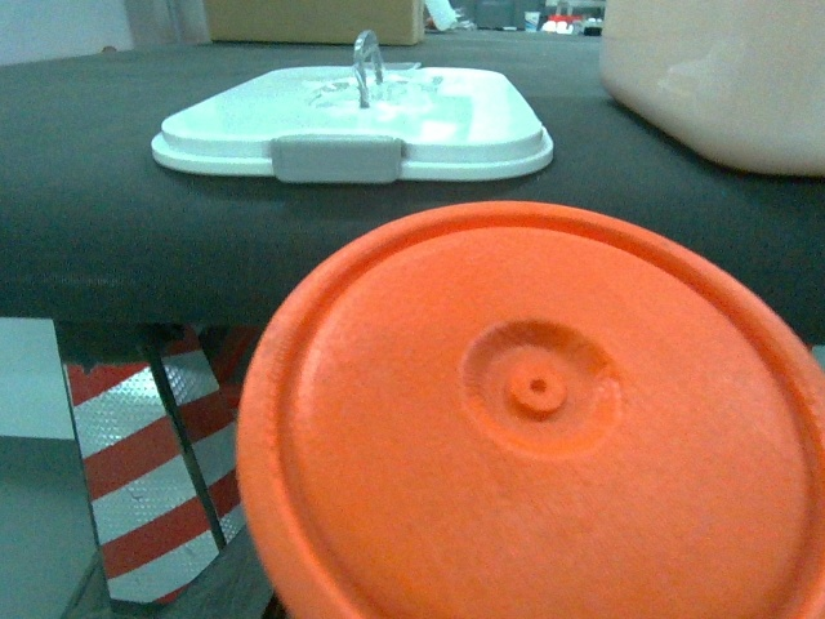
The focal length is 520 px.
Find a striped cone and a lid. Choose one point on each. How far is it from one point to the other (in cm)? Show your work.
Striped cone: at (161, 531), depth ≈ 71.7 cm
Lid: at (293, 134), depth ≈ 27.1 cm
Offset across the image ≈ 48.5 cm
Depth offset = 71.7 - 27.1 = 44.6 cm
Straight-line distance = sqrt(offset across the image^2 + depth offset^2) = sqrt(48.5^2 + 44.6^2) = 65.9 cm
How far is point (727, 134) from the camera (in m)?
0.26
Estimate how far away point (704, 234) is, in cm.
24.9
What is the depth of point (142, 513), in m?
0.70
